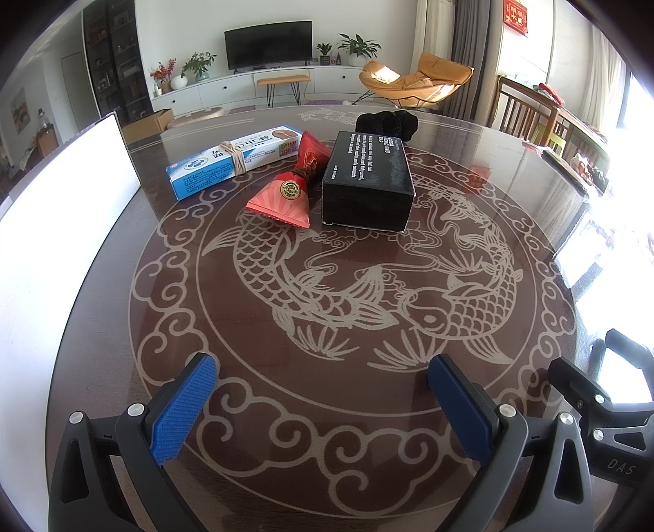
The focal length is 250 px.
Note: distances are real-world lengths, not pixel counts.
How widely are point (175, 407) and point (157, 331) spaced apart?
66 millimetres

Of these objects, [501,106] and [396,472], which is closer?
[396,472]

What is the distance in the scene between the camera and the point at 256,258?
0.148 metres

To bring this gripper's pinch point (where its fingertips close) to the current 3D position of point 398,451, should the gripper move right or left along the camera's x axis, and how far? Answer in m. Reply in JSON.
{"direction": "right", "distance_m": 0.034}

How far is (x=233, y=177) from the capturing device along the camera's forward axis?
0.206 metres

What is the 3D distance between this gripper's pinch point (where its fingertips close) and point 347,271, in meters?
0.045

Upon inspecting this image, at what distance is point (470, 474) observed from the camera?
0.241 ft

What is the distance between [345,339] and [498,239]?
151mm

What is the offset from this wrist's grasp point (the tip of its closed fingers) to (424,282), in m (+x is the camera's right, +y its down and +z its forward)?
(0.061, -0.035, 0.006)

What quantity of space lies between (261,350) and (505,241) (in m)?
0.194

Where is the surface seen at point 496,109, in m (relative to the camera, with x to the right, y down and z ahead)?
(1.556, -1.521, 1.401)

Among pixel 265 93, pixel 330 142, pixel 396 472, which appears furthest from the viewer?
pixel 265 93

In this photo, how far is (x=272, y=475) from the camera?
8.0 cm

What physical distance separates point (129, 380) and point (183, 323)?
0.047m

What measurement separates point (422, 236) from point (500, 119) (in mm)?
2423

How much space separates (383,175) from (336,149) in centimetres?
4.6

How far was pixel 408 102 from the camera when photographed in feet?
4.329

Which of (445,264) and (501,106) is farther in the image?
(501,106)

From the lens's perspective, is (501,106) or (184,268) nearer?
(184,268)

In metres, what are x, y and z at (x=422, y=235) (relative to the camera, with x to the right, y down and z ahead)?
(0.070, -0.032, 0.159)

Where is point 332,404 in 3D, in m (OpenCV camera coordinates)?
(0.006, 0.052, 0.099)

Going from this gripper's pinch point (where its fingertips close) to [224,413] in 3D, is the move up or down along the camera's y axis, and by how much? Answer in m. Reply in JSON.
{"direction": "down", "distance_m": 0.023}

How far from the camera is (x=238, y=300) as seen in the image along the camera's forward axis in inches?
5.13

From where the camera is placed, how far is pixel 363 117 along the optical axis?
0.204 m

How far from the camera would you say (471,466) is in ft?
0.249

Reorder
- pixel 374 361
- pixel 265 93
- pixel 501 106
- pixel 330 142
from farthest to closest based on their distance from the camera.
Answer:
pixel 265 93 → pixel 501 106 → pixel 330 142 → pixel 374 361

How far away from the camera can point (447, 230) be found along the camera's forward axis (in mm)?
164
